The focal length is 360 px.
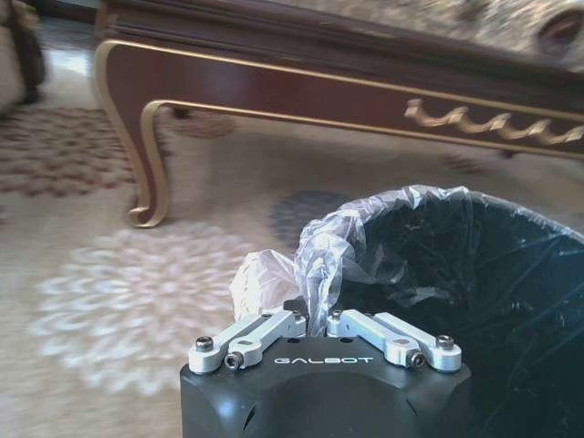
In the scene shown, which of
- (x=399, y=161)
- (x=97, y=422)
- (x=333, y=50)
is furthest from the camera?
(x=399, y=161)

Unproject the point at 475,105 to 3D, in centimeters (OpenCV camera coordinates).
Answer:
(37.6, -24.5, 73.3)

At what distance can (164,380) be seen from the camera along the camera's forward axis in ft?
1.806

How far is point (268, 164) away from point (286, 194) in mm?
175

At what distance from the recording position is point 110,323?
61.1 cm

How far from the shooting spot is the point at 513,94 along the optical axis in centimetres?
72.6

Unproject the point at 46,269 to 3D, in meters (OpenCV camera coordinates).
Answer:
(-0.465, 0.085, 0.674)

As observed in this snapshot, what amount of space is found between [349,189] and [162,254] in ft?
2.021

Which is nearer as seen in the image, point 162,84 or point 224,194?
point 162,84

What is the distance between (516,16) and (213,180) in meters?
1.844

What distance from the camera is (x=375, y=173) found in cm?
126.4

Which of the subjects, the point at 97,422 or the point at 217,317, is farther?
the point at 217,317

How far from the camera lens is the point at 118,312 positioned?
2.072 ft

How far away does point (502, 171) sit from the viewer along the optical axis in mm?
1517

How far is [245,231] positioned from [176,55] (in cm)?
41.4

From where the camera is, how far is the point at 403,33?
0.607 meters

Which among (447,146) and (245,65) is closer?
(245,65)

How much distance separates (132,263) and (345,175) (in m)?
0.735

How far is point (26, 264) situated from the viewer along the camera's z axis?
0.676 metres

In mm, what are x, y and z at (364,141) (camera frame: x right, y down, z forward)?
(294, -341, 1479)

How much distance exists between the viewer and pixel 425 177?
1311mm

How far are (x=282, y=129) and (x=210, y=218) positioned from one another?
0.667 metres

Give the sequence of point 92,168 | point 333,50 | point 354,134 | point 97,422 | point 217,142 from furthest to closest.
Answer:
point 354,134
point 217,142
point 92,168
point 333,50
point 97,422
